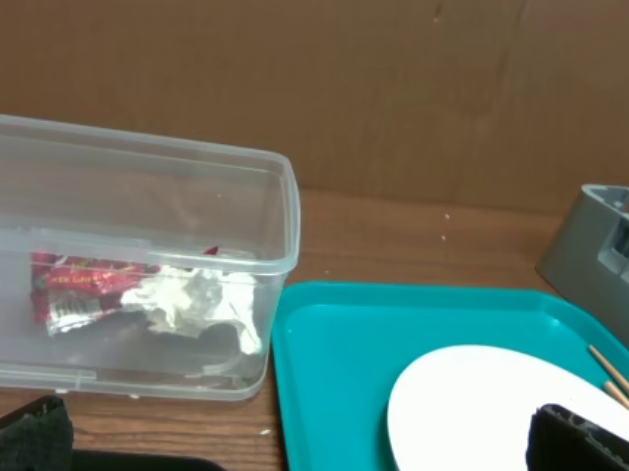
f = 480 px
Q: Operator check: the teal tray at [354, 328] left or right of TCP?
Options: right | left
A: right
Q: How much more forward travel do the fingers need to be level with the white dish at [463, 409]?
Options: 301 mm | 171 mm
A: 171 mm
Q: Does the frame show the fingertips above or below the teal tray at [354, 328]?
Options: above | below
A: below
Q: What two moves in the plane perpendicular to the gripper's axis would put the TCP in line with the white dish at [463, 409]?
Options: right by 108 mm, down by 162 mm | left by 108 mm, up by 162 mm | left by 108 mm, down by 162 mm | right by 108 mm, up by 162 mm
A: right by 108 mm, down by 162 mm
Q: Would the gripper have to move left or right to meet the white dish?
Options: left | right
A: right
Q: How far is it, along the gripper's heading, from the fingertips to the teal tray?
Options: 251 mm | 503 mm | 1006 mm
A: 251 mm
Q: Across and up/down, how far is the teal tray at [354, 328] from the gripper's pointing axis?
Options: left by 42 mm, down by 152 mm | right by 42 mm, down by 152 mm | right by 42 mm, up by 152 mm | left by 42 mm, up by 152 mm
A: right by 42 mm, down by 152 mm
